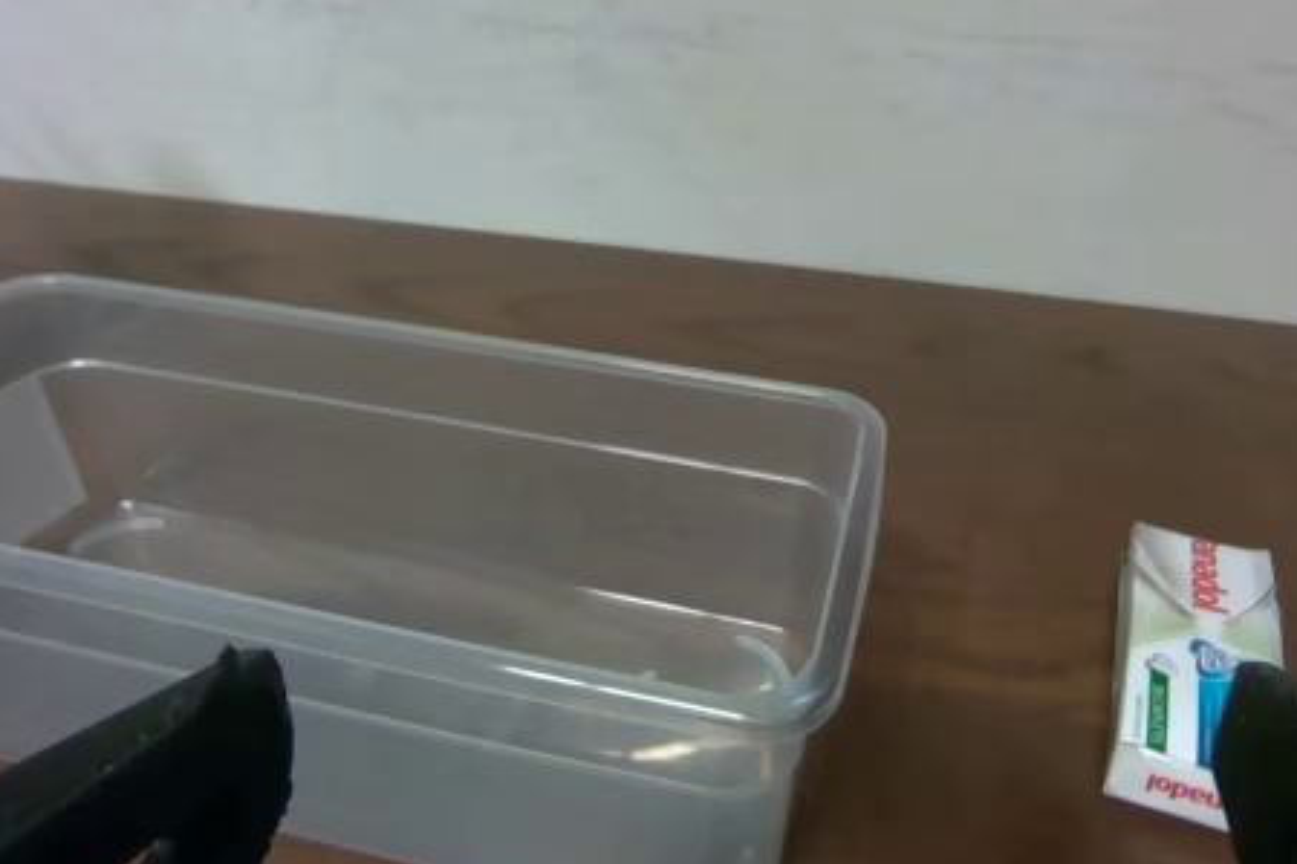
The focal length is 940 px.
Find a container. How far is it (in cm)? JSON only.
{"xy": [532, 538], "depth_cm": 34.8}
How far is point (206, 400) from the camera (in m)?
0.35
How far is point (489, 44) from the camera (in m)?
0.59
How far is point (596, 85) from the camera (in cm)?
59.3
